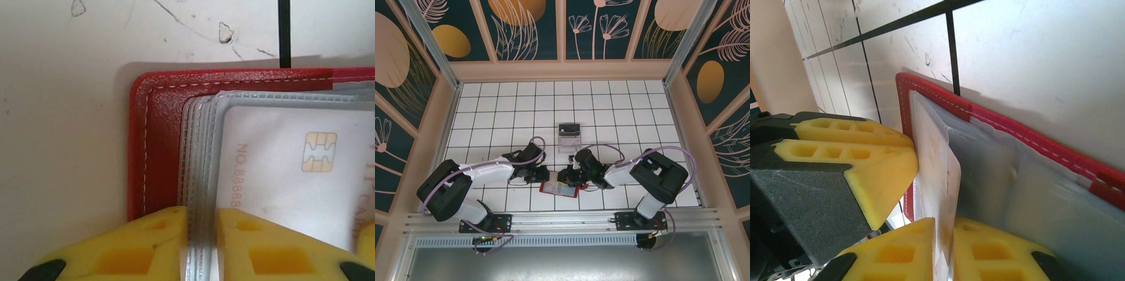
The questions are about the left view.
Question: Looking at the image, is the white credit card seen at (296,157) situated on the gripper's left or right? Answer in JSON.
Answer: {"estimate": "right"}

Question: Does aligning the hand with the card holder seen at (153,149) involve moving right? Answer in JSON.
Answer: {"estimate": false}

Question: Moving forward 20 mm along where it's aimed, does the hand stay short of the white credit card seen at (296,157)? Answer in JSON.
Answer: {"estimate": false}

